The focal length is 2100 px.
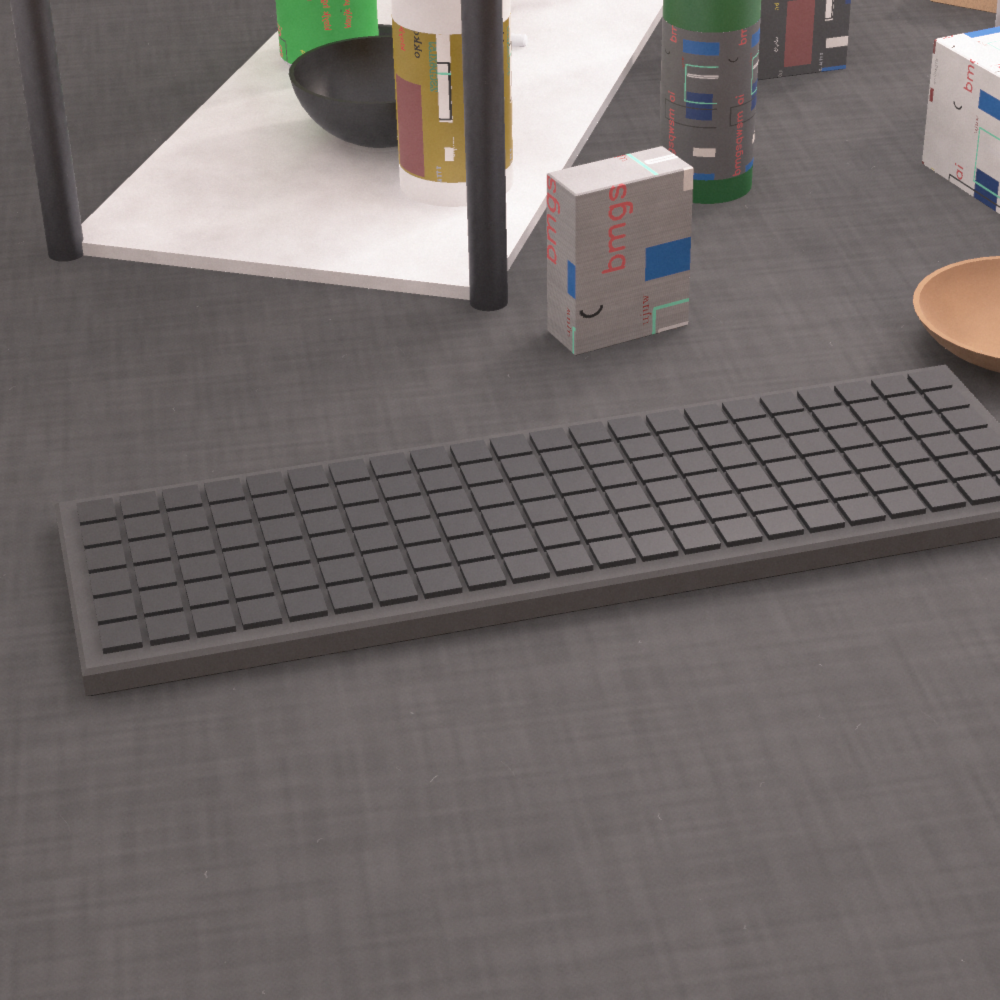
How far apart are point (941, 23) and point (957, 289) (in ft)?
1.40

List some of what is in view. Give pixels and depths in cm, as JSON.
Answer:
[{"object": "box", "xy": [618, 249], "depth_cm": 105.0}]

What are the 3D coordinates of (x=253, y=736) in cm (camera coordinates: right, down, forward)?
(-9.6, 9.3, 82.3)

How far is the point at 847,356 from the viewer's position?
3.497 feet

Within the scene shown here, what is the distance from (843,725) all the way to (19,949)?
32.2 cm

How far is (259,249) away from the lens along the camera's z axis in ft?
3.81

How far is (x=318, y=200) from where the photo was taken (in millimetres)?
1214

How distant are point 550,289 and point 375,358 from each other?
96 mm

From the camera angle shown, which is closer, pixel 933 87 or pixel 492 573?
pixel 492 573

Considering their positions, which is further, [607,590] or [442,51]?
[442,51]

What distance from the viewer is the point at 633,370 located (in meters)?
1.06

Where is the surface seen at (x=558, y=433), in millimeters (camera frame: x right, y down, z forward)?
(27, -31, 976)

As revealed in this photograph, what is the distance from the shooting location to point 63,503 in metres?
0.94

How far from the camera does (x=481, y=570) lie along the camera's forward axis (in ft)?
2.90

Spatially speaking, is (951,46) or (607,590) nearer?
(607,590)

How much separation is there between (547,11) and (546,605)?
0.70 meters

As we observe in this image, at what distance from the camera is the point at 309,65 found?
51.04 inches

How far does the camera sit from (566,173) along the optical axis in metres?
1.04
